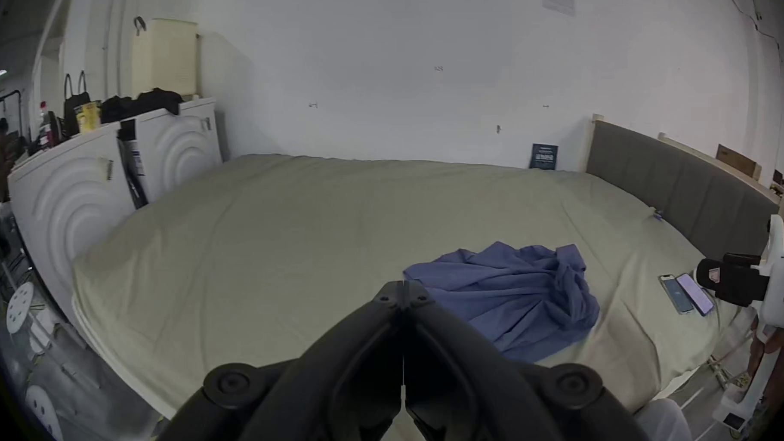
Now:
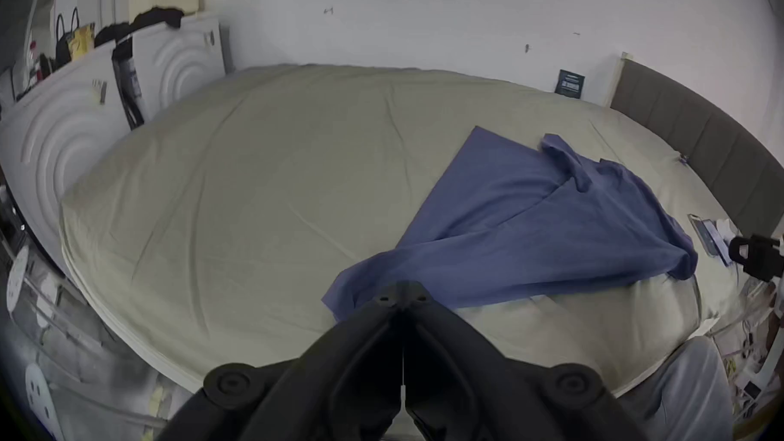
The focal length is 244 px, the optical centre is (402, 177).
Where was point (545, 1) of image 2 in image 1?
[514, 80]
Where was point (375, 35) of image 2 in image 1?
[357, 128]
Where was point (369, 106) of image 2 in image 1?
[348, 213]
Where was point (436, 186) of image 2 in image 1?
hidden
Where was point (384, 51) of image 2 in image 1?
[366, 144]
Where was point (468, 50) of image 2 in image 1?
[444, 138]
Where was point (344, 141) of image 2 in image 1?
[325, 253]
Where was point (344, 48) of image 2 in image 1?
[330, 141]
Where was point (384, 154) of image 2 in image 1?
[357, 267]
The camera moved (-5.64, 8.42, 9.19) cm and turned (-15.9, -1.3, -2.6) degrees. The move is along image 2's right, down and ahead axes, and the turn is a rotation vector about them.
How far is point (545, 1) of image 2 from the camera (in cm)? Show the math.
Match in image 1: (514, 80)
Lens distortion: too large to triangulate
Depth ≈ 84.3 cm
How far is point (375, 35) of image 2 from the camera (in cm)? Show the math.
Match in image 1: (357, 128)
Lens distortion: too large to triangulate
Depth ≈ 103.5 cm
